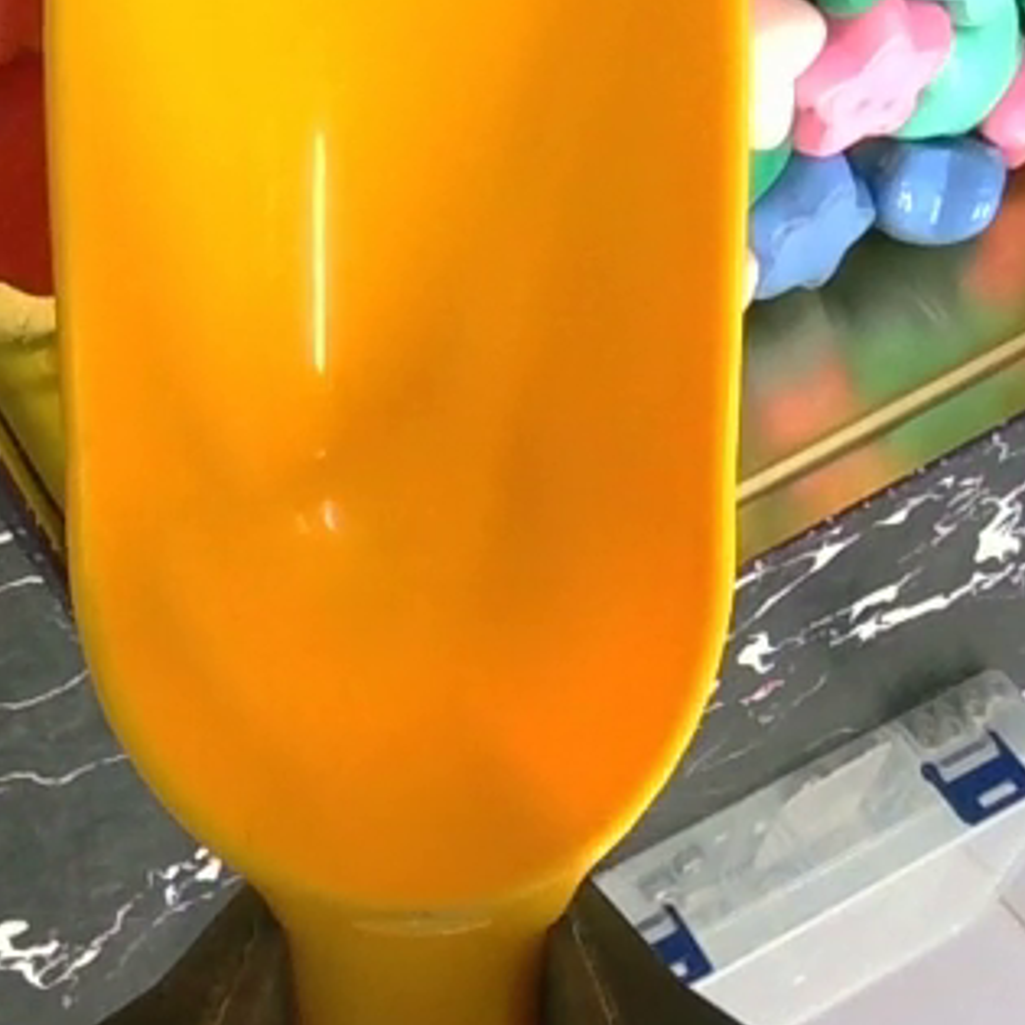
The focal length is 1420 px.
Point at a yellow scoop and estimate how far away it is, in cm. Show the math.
Location: (395, 99)
Opposite edges: (95, 676), (707, 676)
Apparent size = 707 - 95 = 612 px
Actual size ≈ 5.7 cm
Distance = focal length * actual size / apparent size = 1420 * 5.7 / 612 = 13.2 cm
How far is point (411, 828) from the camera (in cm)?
12.8
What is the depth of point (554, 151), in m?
0.138
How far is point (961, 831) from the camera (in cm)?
42.0
